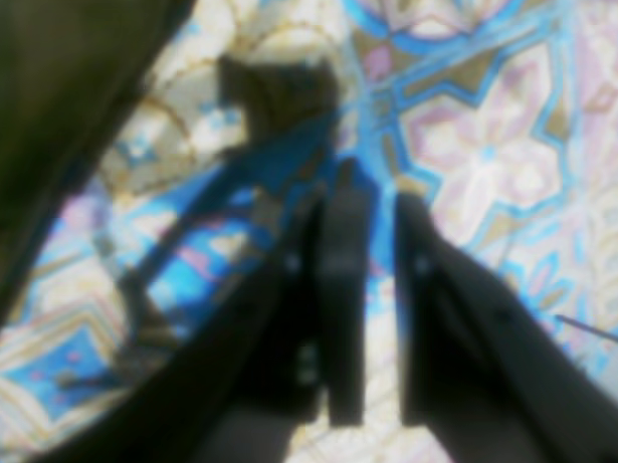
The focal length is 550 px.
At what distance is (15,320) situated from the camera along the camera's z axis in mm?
200

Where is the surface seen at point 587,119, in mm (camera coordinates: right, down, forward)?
(123, -50, 234)

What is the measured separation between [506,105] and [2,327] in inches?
8.07

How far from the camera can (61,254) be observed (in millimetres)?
196

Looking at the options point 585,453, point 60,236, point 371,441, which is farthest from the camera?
point 371,441

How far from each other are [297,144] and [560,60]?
0.115 meters

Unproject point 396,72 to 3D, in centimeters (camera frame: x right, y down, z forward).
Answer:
(3.3, -5.8, 20.3)

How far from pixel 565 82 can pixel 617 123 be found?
0.125 ft

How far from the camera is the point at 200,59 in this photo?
0.184 meters

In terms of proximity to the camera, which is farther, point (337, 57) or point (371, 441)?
point (371, 441)

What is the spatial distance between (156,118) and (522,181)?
15.2 cm

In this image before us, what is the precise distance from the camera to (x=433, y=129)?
0.215 m

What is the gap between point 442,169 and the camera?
0.223 m

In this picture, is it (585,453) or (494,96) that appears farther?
(494,96)

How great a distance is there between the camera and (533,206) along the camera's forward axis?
243 millimetres

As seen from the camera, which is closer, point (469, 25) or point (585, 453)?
point (585, 453)

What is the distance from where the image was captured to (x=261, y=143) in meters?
0.200

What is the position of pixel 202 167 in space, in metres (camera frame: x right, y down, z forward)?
(-0.036, -0.022, 0.197)

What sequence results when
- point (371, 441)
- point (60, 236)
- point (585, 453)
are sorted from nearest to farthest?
point (585, 453) < point (60, 236) < point (371, 441)

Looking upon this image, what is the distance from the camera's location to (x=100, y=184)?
0.191 meters

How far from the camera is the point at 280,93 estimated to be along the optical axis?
195 mm

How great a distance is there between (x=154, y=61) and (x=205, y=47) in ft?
0.054

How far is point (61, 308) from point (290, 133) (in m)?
0.102
